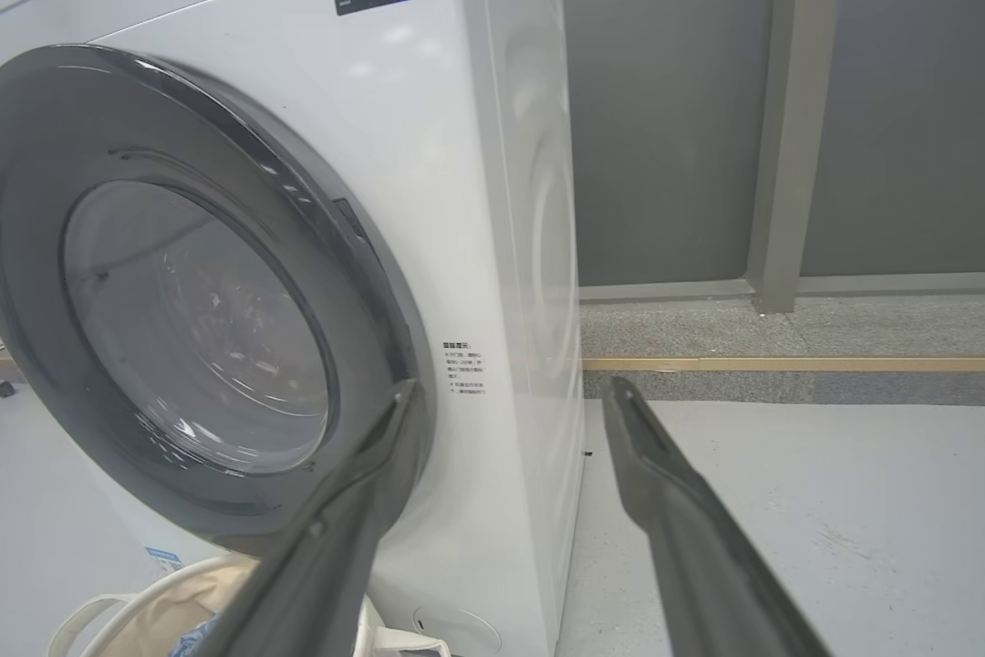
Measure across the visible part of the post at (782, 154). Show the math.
True size ≈ 12.1 cm
Endpoints: (760, 152), (818, 158)
Size in pixels = √((818 - 760)² + (158 - 152)²) = 58 px
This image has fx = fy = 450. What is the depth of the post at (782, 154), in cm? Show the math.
Depth = focal length · true size / size in pixels = 450 · 12.1 / 58 = 93.9 cm
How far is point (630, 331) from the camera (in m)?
1.127
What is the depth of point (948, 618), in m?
0.545
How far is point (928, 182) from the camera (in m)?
0.999
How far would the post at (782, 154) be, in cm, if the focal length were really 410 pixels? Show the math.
Depth = focal length · true size / size in pixels = 410 · 12.1 / 58 = 85.5 cm
